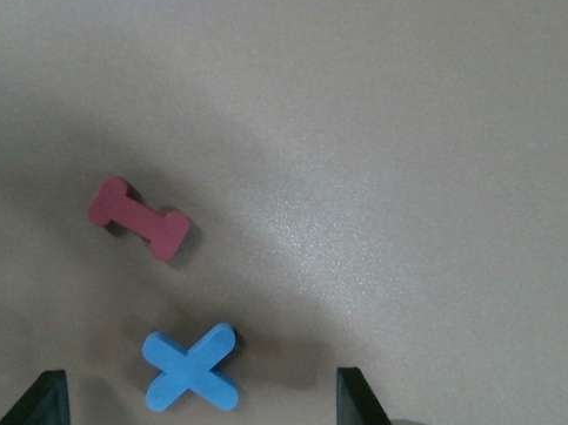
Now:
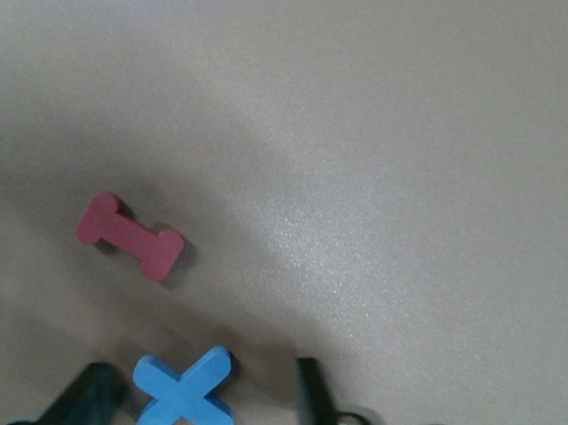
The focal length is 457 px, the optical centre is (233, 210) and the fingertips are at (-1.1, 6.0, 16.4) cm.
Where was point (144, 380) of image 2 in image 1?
[153, 355]
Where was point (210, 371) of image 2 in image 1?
[215, 345]
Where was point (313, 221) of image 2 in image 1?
[312, 203]
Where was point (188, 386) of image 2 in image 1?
[195, 360]
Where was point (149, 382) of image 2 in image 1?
[158, 356]
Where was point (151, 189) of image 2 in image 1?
[157, 174]
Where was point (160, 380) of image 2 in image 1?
[168, 355]
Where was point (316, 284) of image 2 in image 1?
[316, 263]
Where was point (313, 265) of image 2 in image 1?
[312, 246]
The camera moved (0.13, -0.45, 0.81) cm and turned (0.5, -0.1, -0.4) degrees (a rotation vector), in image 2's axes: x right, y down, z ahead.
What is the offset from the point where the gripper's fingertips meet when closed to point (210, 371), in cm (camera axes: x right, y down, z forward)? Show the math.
Same point in image 1: (215, 345)
Lens distortion: small
Without the rotation = (215, 345) rotated by (-0.5, 0.1, 0.4) degrees = (215, 349)
Disparity in y = 349 − 371 = -22 px
Pixels from centre = 349 − 210 = 139 px
Depth = (focal length × move down − pixels from centre × move ahead) ÷ disparity = (457 × (-0.45) − 139 × 0.81) ÷ (-22) = (-205.65 − 112.59) ÷ (-22) = -318.24 ÷ (-22) = 14.5 cm
Right of the camera = (x − centre x) × depth ÷ focal length = (210 − 233) × 14.5 ÷ 457 = -0.7 cm
Down from the camera = (y − centre y) × depth ÷ focal length = (371 − 210) × 14.5 ÷ 457 = 5.1 cm
Offset = (right, down, depth) − fingertips = (-0.7, 5.1, 14.5) − (-1.1, 6.0, 16.4) = (0.4, -0.9, -1.9) cm
If I closed now, would that point be between the fingertips? maybe
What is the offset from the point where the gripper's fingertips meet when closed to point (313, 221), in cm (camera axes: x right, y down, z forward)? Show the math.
Same point in image 1: (312, 203)
Lens distortion: small
Without the rotation = (312, 203) rotated by (-0.5, 0.1, 0.4) degrees = (313, 208)
Disparity in y = 208 − 221 = -13 px
Pixels from centre = 208 − 210 = -2 px
Depth = (focal length × move down − pixels from centre × move ahead) ÷ disparity = (457 × (-0.45) − (-2) × 0.81) ÷ (-13) = (-205.65 − (-1.62)) ÷ (-13) = -204.03 ÷ (-13) = 15.7 cm
Right of the camera = (x − centre x) × depth ÷ focal length = (313 − 233) × 15.7 ÷ 457 = 2.7 cm
Down from the camera = (y − centre y) × depth ÷ focal length = (221 − 210) × 15.7 ÷ 457 = 0.4 cm
Offset = (right, down, depth) − fingertips = (2.7, 0.4, 15.7) − (-1.1, 6.0, 16.4) = (3.8, -5.6, -0.7) cm
If I closed now, would that point be between the fingertips? no
